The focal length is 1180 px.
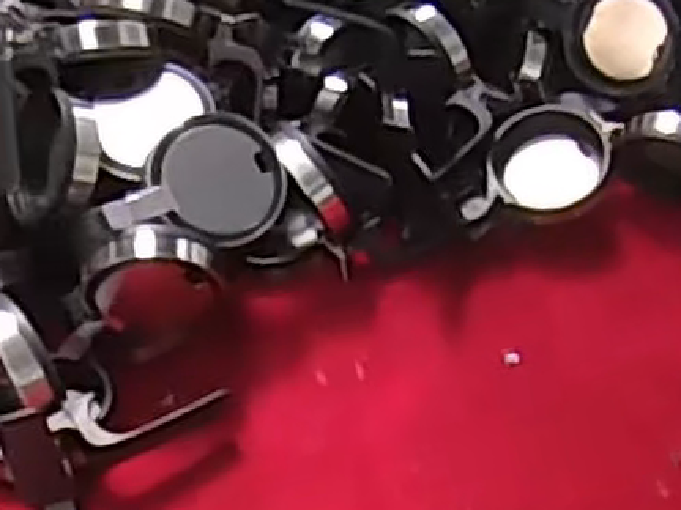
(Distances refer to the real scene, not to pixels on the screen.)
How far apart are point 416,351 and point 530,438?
3.38 inches

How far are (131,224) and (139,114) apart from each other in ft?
0.247

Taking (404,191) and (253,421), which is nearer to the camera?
(253,421)

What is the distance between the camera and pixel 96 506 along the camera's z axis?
1.945 feet

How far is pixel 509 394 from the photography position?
2.057ft

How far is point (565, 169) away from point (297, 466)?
0.815ft

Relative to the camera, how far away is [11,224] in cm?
65.8

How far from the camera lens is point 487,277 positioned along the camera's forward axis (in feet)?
2.256

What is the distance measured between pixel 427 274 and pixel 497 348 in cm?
6.8

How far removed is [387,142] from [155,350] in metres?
0.177

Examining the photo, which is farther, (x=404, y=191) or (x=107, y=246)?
(x=404, y=191)

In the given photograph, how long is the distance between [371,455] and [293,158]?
0.167 meters

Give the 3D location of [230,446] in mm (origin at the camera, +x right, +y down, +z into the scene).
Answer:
(-55, 98, 614)

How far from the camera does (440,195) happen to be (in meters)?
0.705

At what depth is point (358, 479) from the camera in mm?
592

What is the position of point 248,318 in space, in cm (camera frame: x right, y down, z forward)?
(-5.2, 3.6, 68.4)

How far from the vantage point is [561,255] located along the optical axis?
69.2 cm

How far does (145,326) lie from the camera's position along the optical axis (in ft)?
2.255

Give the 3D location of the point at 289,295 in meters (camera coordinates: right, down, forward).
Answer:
(-0.029, 0.023, 0.696)

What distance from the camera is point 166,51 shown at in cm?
67.0

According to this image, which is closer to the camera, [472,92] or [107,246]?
[107,246]
